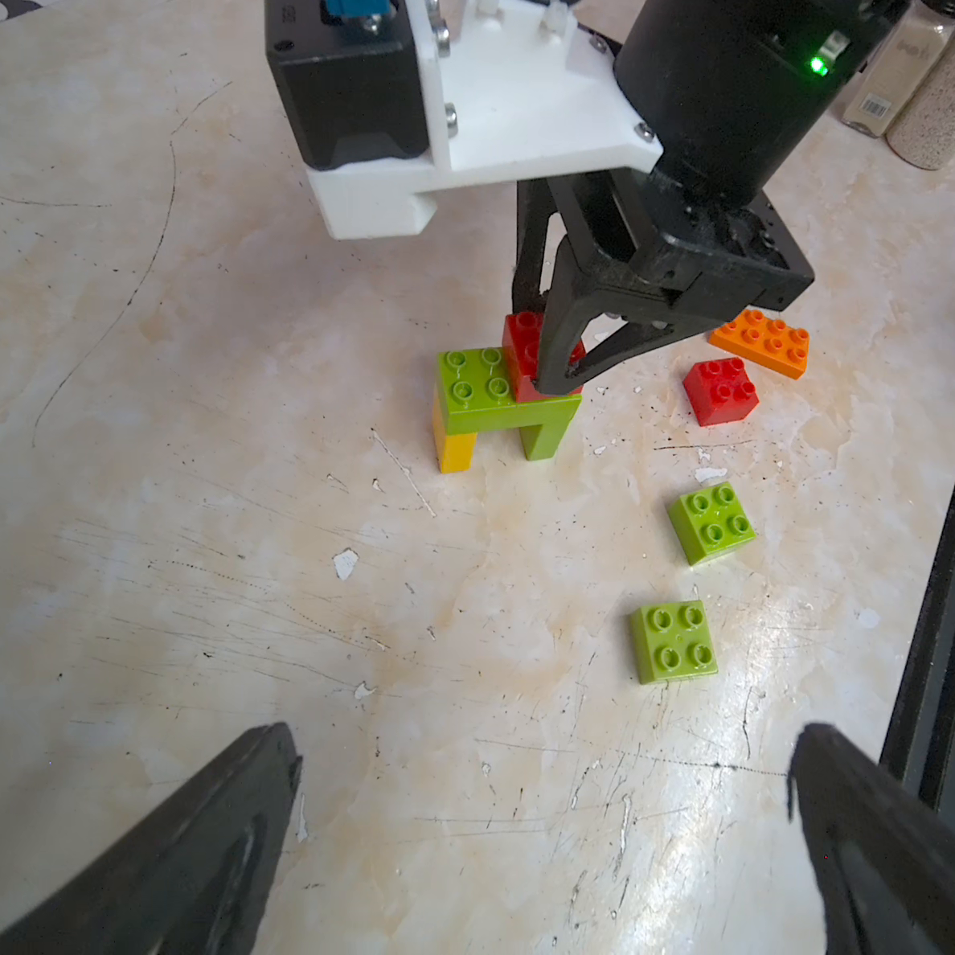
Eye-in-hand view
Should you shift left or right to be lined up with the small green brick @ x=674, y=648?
right
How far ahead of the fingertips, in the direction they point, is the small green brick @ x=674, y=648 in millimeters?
121 mm
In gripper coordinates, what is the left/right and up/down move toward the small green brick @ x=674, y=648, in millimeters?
right: 65 mm, then down: 99 mm
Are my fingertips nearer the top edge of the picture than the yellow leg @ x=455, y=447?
no
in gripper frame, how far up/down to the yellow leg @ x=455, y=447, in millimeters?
down: 29 mm
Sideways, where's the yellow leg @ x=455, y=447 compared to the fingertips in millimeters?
left: 38 mm
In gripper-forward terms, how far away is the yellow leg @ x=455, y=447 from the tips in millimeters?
175 mm
